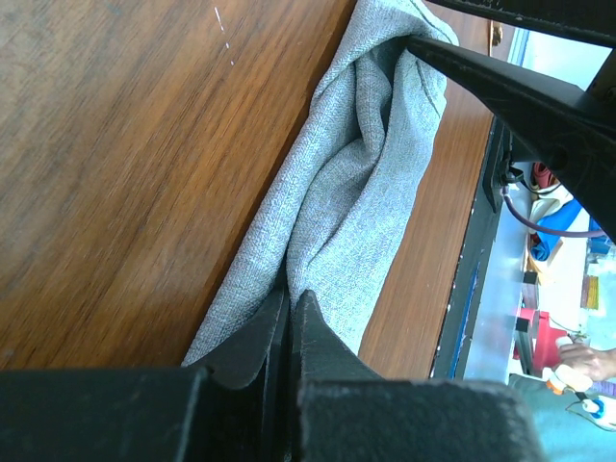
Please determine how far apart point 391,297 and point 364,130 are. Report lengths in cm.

13.1 centimetres.

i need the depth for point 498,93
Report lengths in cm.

13.3 centimetres.

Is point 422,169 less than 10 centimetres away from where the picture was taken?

No.

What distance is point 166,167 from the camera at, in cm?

10.8 centimetres.

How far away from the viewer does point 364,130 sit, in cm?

16.0 centimetres.

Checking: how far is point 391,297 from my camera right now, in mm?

253 millimetres.

